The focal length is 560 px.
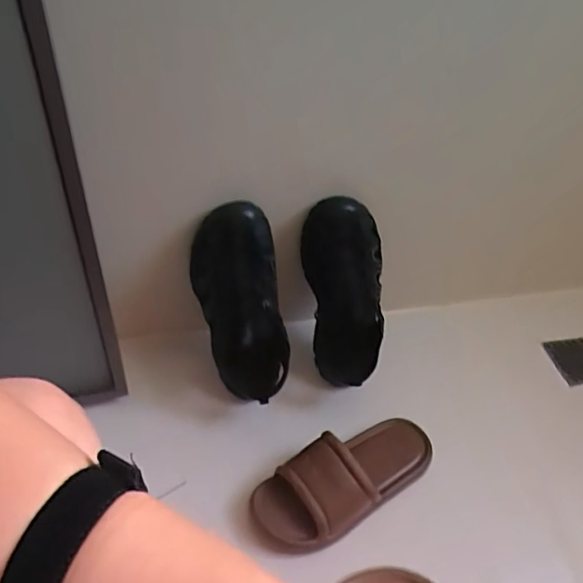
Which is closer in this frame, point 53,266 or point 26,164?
point 26,164

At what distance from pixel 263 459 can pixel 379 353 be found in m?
0.230

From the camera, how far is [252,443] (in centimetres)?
83.3

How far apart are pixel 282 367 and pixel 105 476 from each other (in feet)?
1.808

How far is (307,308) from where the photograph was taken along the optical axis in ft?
3.109

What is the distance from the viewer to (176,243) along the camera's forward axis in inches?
31.05

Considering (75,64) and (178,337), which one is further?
(178,337)

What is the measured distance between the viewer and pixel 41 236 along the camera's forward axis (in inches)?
32.99

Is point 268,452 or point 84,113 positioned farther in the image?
point 268,452

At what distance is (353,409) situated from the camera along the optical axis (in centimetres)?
82.3

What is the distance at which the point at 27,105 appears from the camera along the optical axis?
64.1 cm

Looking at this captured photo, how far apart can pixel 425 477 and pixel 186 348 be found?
43.9 cm

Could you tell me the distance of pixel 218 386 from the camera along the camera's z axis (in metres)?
1.000

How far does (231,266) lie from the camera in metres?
0.715

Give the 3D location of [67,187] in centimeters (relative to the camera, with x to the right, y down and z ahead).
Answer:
(-29.3, -13.6, 72.5)

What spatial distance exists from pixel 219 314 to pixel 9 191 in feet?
1.165

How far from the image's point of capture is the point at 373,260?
808 mm

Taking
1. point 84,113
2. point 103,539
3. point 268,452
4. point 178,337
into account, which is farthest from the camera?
point 178,337

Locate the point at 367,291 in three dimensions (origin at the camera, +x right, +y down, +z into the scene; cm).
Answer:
(10.9, 0.0, 80.7)

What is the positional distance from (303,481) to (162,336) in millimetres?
375

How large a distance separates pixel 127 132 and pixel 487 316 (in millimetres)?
705

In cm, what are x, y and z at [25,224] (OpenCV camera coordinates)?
(-39.7, -10.0, 83.1)

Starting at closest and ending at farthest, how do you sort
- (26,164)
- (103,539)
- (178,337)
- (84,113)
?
(103,539) < (84,113) < (26,164) < (178,337)
